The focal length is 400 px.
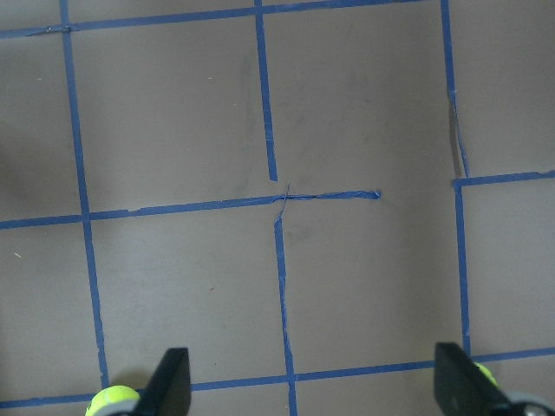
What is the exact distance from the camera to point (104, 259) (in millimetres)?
522

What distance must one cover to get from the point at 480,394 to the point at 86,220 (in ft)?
1.668

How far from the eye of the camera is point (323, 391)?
54.3cm

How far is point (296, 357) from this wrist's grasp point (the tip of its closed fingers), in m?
0.403

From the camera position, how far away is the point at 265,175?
518mm

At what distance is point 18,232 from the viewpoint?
517 mm

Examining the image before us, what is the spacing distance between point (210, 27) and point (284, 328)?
15.66 inches

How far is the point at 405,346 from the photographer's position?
540 millimetres

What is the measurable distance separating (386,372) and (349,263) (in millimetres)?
158

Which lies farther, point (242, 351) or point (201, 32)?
point (242, 351)

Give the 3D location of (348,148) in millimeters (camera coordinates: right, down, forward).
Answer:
(89, -78, 518)

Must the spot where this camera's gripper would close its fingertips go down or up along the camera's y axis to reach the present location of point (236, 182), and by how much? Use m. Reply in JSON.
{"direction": "up", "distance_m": 0.093}

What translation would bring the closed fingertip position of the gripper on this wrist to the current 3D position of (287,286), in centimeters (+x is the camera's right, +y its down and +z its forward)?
(-0.1, 4.4, 37.0)

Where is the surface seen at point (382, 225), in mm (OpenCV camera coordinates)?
(136, 21, 526)

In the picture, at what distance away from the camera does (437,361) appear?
0.142 m

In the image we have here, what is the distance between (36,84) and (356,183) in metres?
0.423

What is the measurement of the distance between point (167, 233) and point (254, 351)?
19.4 cm

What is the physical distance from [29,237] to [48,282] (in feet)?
0.209

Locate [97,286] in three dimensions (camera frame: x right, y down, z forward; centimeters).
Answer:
(-23.6, 10.0, 52.5)

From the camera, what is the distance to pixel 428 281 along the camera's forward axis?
53.3 centimetres

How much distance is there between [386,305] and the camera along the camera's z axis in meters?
0.535

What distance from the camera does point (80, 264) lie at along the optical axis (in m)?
0.522

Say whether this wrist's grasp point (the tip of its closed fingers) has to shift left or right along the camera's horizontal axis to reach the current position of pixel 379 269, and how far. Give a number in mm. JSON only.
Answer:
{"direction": "right", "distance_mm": 120}
